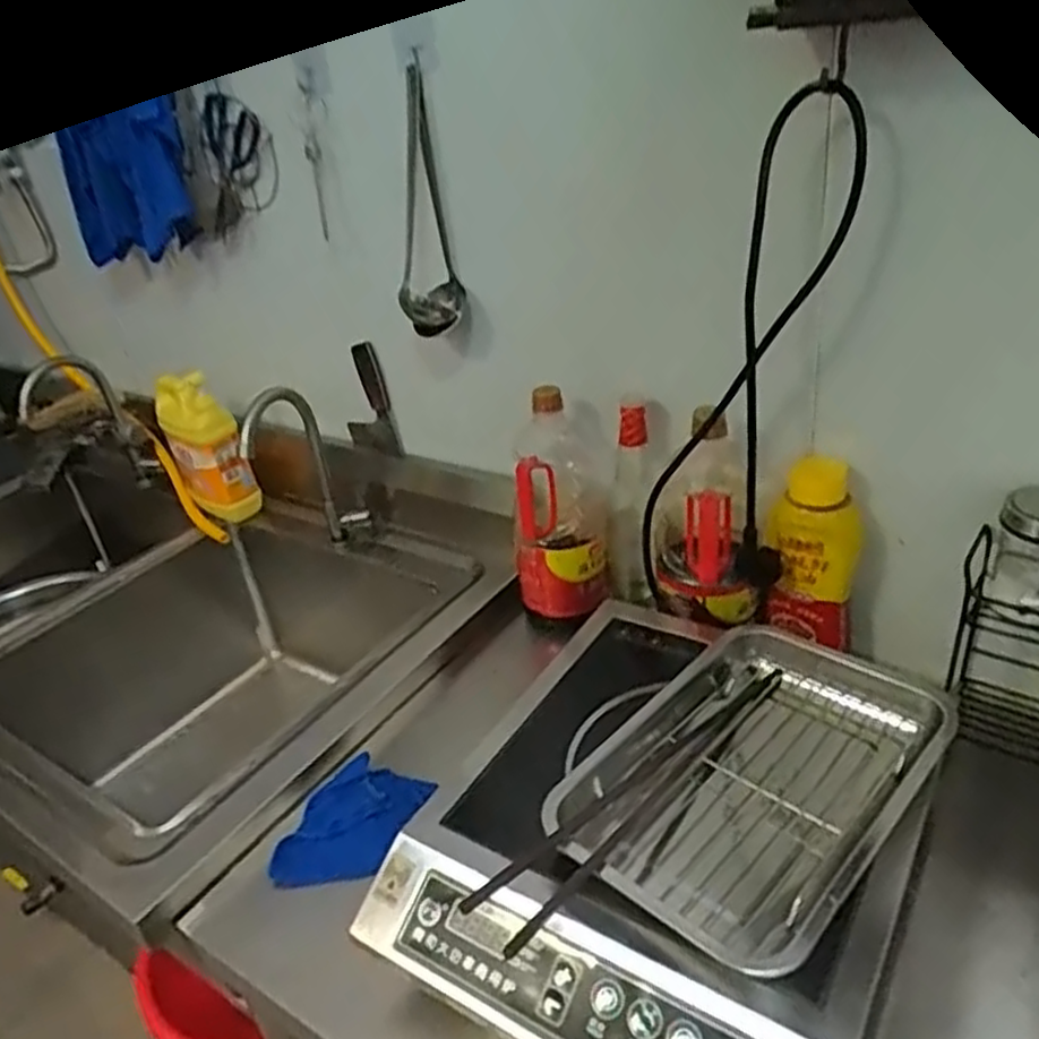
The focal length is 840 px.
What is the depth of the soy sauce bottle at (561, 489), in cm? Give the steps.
Edge pixels: (555, 385), (555, 621)
Real span ≈ 29.3 cm
Span in the image = 621 − 385 = 236 px
Distance = focal length × real span / span in the image = 840 × 29.3 / 236 = 104.3 cm
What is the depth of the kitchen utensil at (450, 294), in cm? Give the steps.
Edge pixels: (405, 69), (455, 326)
Real span ≈ 30.8 cm
Span in the image = √((455 − 405)² + (326 − 69)²) = 262 px
Distance = focal length × real span / span in the image = 840 × 30.8 / 262 = 98.7 cm
